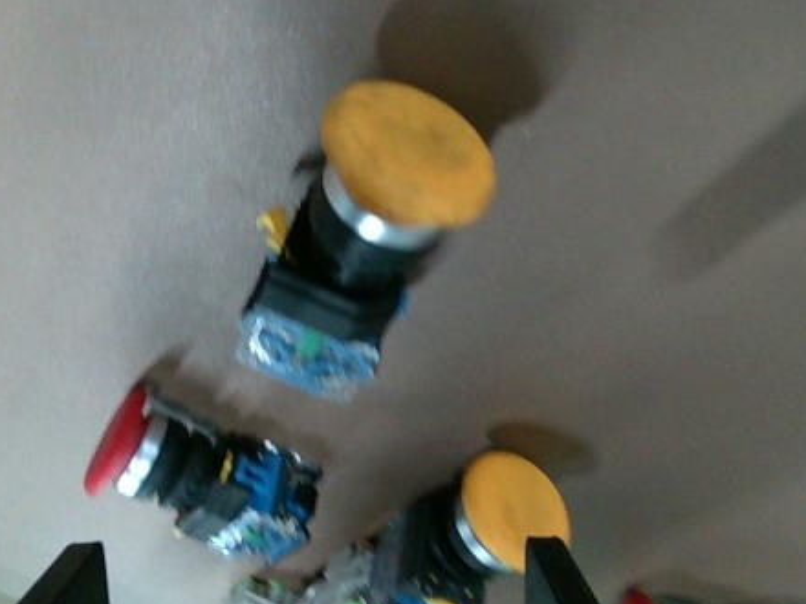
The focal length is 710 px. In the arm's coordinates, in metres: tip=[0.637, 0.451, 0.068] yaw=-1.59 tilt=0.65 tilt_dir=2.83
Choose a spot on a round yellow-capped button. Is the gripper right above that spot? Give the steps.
Round yellow-capped button: pixel (414, 163)
Where the gripper would land: (373, 344)
Error right in the image ~ 0.012 m
Error up in the image ~ 0.080 m
Image right, in the arm's axes = (cos(yaw), sin(yaw)) = (cos(-1.59), sin(-1.59)) = (-0.019, -1.000)
Image up, in the arm's axes = (-sin(yaw), cos(yaw)) = (1.000, -0.019)
Move = error right * image right + error up * image up = 0.012 * (-0.019, -1.000) + 0.080 * (1.000, -0.019) = (0.080, -0.014) m
Goal = tip + move = (0.637, 0.451) + (0.080, -0.014) = (0.717, 0.437) m
Length of the move = sqrt(0.080**2 + (-0.014)**2) = 0.081 m
Lined up (within 0.02 m)? 0.081 >= 0.02, so no
